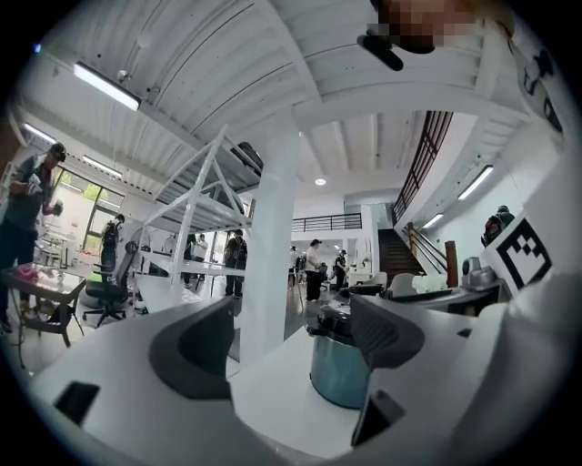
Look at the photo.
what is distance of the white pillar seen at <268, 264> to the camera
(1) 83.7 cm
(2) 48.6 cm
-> (1)
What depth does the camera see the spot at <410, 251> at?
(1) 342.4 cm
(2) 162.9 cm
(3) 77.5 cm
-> (1)
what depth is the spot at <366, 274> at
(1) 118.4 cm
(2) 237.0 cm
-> (2)
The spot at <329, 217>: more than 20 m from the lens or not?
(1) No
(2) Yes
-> (1)
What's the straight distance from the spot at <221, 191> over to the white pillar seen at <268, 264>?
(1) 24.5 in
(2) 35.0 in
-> (1)
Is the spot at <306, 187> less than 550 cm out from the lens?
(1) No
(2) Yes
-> (1)
